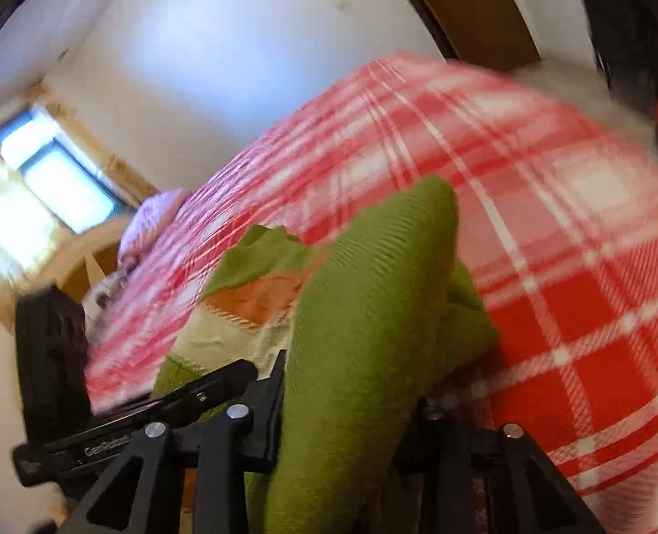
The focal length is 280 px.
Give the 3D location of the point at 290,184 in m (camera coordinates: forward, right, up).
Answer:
(0.421, -0.059, 0.128)

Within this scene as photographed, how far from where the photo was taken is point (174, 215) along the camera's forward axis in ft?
4.751

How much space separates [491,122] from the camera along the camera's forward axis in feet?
0.693

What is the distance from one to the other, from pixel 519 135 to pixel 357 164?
0.620 ft

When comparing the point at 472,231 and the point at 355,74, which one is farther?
the point at 355,74

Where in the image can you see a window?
[55,172]

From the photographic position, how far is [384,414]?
0.206 ft

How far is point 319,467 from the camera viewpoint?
0.190 feet

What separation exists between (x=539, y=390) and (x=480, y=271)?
0.235 feet

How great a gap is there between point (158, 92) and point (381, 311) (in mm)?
2679

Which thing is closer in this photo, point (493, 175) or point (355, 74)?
point (493, 175)

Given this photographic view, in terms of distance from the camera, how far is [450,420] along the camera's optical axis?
69mm

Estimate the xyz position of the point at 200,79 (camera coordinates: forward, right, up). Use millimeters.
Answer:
(1719, -1030, 1537)

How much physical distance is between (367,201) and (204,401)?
207 millimetres

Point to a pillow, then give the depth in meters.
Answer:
(146, 227), 1.336 meters

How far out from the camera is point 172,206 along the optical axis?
1470 mm

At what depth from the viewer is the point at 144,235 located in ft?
4.212

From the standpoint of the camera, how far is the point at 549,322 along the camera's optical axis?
95 millimetres

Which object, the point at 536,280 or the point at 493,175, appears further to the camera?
the point at 493,175
